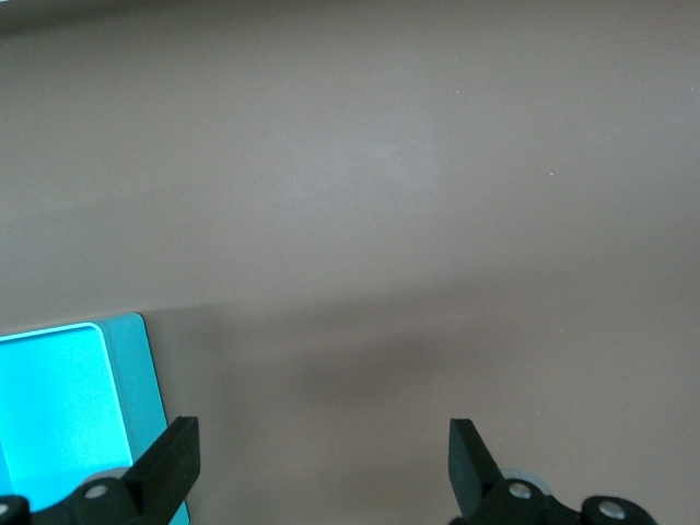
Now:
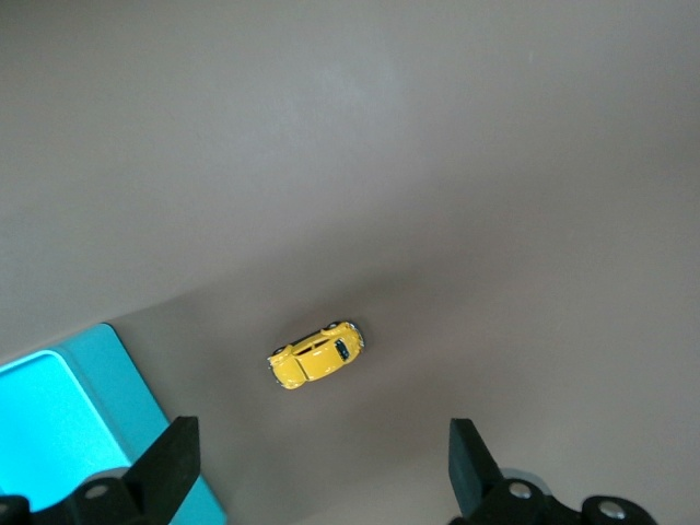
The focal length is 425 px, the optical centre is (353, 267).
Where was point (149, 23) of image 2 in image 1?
[247, 81]
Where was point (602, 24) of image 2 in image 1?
[616, 160]
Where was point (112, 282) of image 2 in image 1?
[154, 280]
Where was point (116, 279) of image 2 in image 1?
[159, 278]
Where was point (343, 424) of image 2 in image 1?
[322, 458]
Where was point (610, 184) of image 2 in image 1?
[605, 294]
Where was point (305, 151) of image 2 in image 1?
[347, 208]
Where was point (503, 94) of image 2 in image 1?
[524, 198]
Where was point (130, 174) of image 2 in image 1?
[197, 193]
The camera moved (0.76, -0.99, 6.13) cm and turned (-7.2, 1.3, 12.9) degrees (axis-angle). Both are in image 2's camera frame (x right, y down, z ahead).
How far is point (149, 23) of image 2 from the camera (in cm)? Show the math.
Same point in image 1: (247, 81)
Lens distortion: small
Corrected for the turn = (247, 81) rotated by (7.2, -1.3, -12.9) degrees = (182, 45)
Parallax in x = 182 − 149 = 33 px
Pixels from centre = 182 − 353 = -171 px
Depth = (focal length × move right − pixels from centre × move ahead) / parallax = (425 × 0.76 − (-171) × 6.13) / 33 = (323 − (-1048.23)) / 33 = 1371.23 / 33 = 41.6 cm
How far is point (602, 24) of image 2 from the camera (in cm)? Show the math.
Same point in image 1: (616, 160)
Lens distortion: small
Corrected for the turn = (616, 160) rotated by (7.2, -1.3, -12.9) degrees = (578, 45)
Parallax in x = 578 − 602 = -24 px
Pixels from centre = 578 − 353 = 225 px
Depth = (focal length × move right − pixels from centre × move ahead) / parallax = (425 × 0.76 − 225 × 6.13) / (-24) = (323 − 1379.25) / (-24) = -1056.25 / (-24) = 44.0 cm
